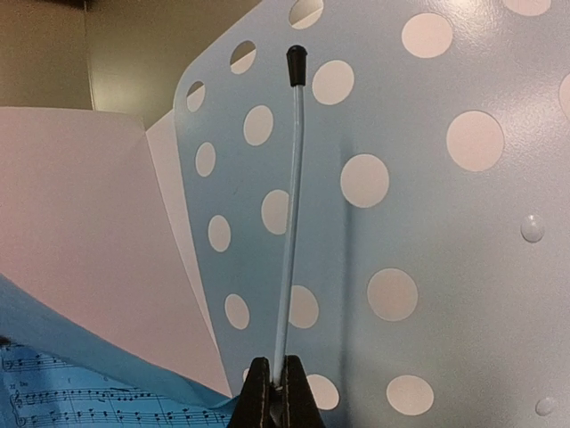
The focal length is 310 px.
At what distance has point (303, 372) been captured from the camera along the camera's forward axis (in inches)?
3.18

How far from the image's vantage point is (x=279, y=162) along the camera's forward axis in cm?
13.8

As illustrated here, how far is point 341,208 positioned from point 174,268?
59.8 centimetres

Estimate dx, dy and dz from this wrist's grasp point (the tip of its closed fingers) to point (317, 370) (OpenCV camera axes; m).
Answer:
(0.020, 0.027, 0.047)

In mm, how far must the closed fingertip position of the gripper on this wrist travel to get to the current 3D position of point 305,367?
61

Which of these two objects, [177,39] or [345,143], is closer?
[345,143]

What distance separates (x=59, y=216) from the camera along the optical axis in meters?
0.47

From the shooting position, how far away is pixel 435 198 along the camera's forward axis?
10.1cm

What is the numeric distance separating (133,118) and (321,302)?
0.72 metres

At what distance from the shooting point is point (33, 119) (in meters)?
0.45

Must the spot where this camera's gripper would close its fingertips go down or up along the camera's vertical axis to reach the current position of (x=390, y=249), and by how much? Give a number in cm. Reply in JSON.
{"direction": "up", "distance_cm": 3.8}

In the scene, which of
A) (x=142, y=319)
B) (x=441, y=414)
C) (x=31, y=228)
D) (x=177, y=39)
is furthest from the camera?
(x=177, y=39)

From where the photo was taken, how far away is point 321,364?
5.47 inches

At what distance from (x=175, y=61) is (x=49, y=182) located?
0.47m

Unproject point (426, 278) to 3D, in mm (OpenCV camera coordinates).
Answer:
(56, 24, 105)

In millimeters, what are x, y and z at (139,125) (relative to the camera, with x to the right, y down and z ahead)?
(-348, -223, 689)

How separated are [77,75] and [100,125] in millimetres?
581

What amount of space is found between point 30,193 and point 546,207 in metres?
0.65

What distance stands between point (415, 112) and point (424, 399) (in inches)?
4.75

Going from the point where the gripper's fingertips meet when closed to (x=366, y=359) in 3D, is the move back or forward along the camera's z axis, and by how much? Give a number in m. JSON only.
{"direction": "forward", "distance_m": 0.030}

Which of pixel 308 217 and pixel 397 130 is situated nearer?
pixel 397 130

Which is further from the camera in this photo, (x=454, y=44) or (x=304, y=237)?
(x=304, y=237)

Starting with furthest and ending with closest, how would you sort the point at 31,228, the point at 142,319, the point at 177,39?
the point at 177,39
the point at 142,319
the point at 31,228

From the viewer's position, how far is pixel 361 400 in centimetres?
12.5

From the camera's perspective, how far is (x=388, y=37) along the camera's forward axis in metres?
0.11

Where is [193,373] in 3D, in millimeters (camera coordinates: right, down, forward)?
(-187, 347, 594)

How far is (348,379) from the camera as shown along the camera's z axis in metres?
0.13
